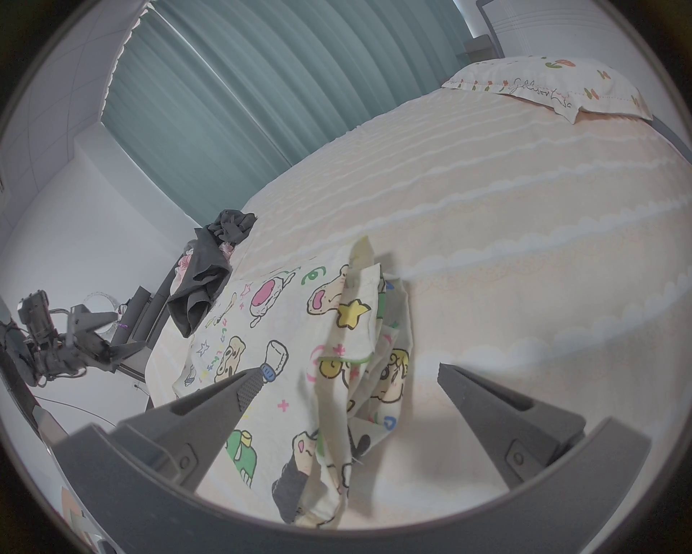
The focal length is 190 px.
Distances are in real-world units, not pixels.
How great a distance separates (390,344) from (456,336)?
43mm

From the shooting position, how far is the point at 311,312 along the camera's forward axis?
10.8 centimetres

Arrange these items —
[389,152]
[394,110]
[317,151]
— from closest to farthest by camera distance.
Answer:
1. [389,152]
2. [394,110]
3. [317,151]

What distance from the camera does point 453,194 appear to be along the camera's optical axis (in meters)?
0.17

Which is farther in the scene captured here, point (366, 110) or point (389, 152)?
point (366, 110)

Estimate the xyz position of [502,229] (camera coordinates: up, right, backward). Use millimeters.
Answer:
(40, 128, -122)

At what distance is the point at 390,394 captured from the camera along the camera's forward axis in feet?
0.32

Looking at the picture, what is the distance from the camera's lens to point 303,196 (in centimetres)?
46.3

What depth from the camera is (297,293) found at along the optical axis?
0.417ft

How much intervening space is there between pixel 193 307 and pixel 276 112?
1.52 meters

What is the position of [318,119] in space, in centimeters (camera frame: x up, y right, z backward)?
(117.1, -19.9, -112.5)

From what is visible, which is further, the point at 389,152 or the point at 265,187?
the point at 265,187

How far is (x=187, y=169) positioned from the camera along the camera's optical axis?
1.44 m

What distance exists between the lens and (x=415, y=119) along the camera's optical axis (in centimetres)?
43.2

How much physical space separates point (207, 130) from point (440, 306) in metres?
2.11

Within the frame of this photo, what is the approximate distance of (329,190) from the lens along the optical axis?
379mm

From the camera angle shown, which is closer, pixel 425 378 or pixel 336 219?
pixel 425 378

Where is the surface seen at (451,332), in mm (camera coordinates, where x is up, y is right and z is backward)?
(-34, 67, -107)

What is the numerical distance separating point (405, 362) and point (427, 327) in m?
0.03

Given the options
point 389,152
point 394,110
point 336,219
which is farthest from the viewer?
point 394,110

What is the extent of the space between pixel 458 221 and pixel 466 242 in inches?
1.05

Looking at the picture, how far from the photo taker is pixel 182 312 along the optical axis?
36.8 cm

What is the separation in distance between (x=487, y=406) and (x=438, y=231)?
14.4 centimetres
